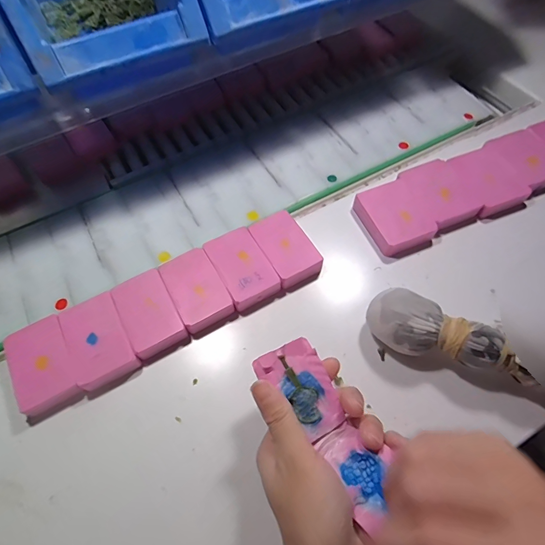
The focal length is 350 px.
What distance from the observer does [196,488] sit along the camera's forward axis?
24.9 cm

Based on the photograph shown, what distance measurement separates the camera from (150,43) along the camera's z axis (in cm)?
25.8

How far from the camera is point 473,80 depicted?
48.0 cm

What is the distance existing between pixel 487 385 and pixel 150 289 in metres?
0.283

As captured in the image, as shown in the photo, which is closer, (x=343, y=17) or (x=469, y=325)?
(x=469, y=325)

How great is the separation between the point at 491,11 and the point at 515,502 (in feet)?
2.275

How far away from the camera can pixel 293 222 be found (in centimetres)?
33.3

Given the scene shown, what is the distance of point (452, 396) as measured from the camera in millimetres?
272

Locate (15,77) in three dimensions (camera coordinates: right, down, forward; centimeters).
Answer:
(-17.6, -13.3, 23.9)

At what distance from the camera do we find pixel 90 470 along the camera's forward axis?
25.6cm

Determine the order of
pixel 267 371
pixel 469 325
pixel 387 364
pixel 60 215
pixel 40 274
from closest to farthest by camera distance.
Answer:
pixel 267 371
pixel 469 325
pixel 387 364
pixel 40 274
pixel 60 215

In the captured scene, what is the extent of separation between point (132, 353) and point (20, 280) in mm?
141

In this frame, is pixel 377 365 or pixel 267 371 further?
pixel 377 365

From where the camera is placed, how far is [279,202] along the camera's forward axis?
359mm

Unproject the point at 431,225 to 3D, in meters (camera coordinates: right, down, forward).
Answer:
(0.149, -0.044, 0.332)

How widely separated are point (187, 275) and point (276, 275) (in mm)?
78

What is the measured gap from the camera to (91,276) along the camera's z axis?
0.320m

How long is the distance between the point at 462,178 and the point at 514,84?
0.214 meters

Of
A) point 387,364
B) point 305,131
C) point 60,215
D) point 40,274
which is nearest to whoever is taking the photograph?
point 387,364

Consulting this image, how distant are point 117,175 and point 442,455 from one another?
0.393 metres

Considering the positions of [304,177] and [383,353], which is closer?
[383,353]

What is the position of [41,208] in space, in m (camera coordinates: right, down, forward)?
(-0.250, -0.069, 0.379)

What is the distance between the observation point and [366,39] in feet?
1.570
